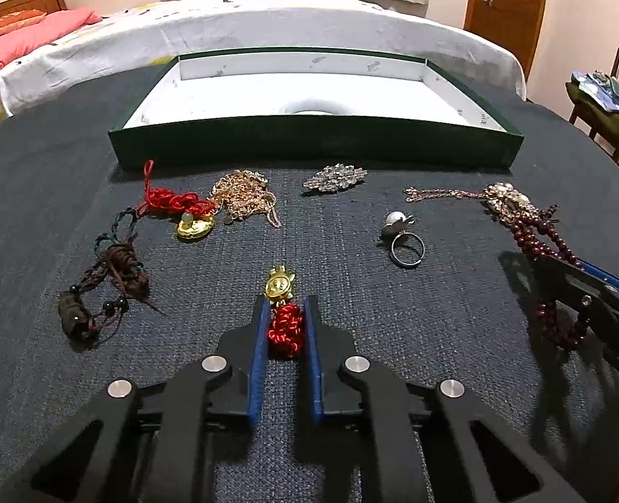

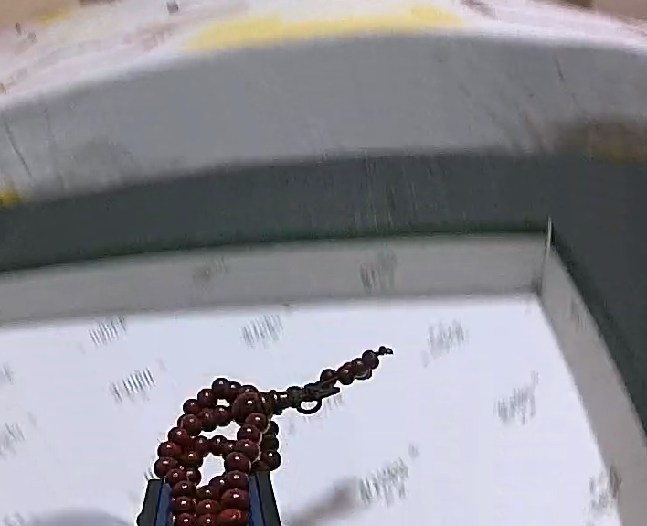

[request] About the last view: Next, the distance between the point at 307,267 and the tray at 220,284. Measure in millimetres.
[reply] The distance from the point at 307,267 to the tray at 220,284 is 39 mm.
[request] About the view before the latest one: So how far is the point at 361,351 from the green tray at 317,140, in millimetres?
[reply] Measured point to point, the point at 361,351 and the green tray at 317,140 are 134 mm apart.
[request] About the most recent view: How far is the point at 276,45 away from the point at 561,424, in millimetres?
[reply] The estimated distance from the point at 561,424 to the point at 276,45 is 355 mm.
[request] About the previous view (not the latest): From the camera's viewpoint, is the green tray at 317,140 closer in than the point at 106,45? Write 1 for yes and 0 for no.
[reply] 1
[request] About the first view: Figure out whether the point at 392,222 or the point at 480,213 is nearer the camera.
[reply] Weighing the point at 480,213 against the point at 392,222 for camera distance, the nearer is the point at 392,222.
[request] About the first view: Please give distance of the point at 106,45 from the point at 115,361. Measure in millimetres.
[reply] The point at 115,361 lies at a distance from the point at 106,45 of about 665 mm.
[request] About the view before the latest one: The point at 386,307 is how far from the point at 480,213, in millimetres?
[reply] The vector from the point at 480,213 to the point at 386,307 has a length of 107 mm.
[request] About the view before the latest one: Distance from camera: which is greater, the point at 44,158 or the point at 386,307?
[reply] Of the point at 44,158 and the point at 386,307, the one farther from the camera is the point at 44,158.
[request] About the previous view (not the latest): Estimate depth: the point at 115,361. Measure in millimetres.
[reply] The depth of the point at 115,361 is 107 mm.
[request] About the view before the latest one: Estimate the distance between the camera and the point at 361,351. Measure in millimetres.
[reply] The point at 361,351 lies at roughly 122 mm from the camera.
